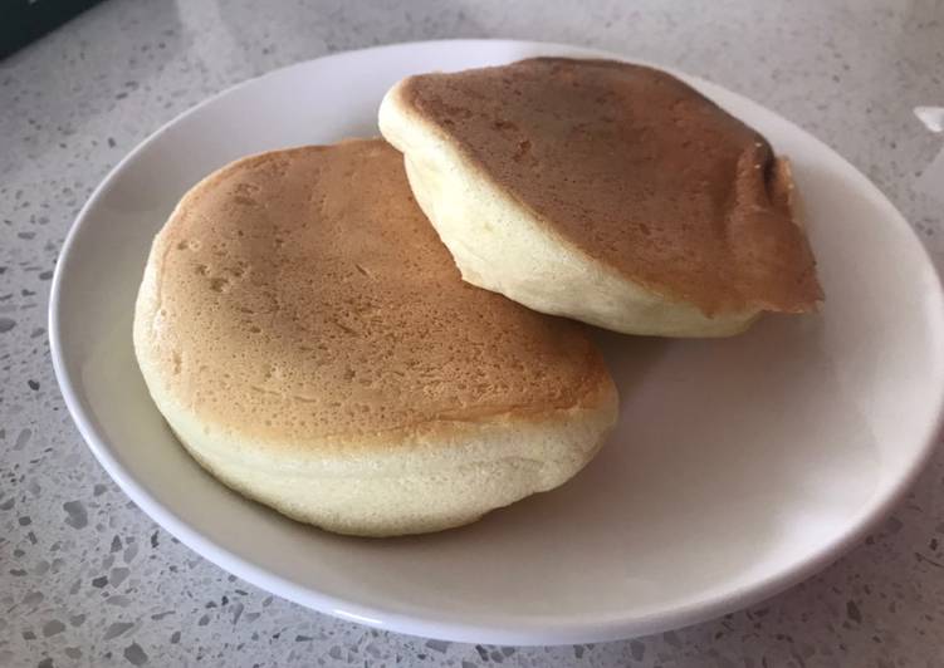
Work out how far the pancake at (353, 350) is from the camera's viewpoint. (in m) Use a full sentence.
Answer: The camera sees the pancake at (353, 350) at a depth of 0.332m.
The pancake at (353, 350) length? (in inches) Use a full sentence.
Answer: The longest visible dimension of the pancake at (353, 350) is 4.5in.
